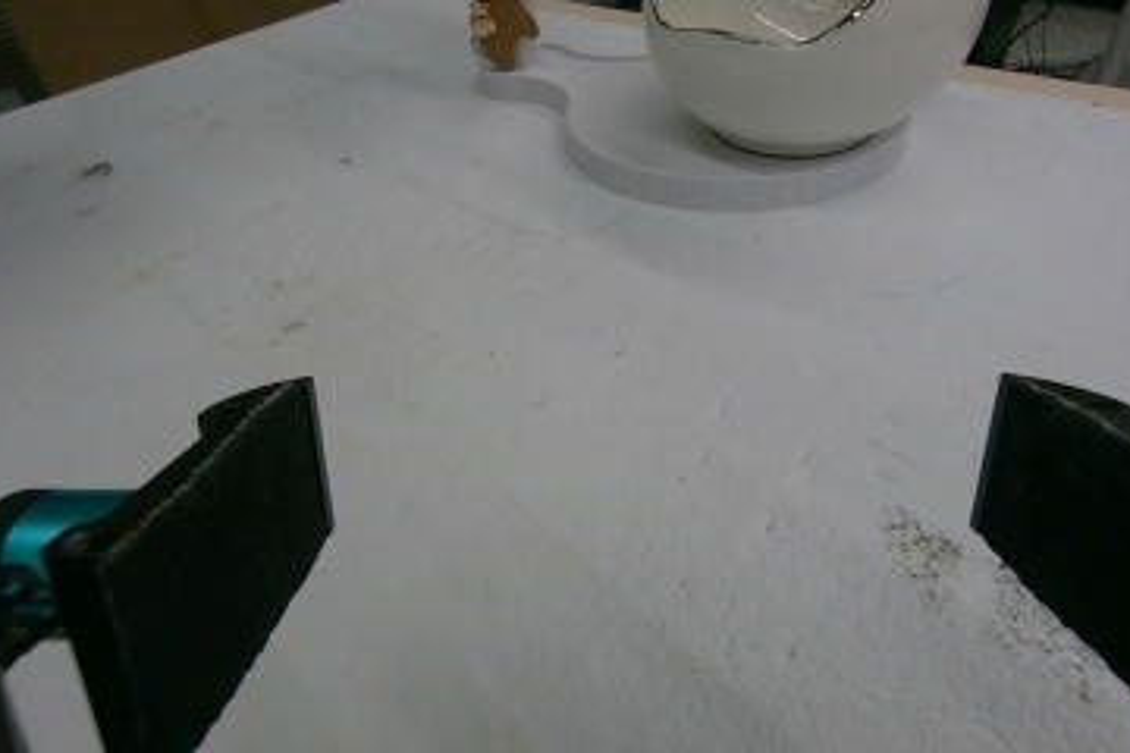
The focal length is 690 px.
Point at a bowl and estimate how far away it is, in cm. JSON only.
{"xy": [795, 73], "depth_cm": 24.4}
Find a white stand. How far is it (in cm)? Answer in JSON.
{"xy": [645, 149], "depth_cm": 30.9}
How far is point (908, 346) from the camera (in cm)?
22.0
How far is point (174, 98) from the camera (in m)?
0.472
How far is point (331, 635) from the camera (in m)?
0.166
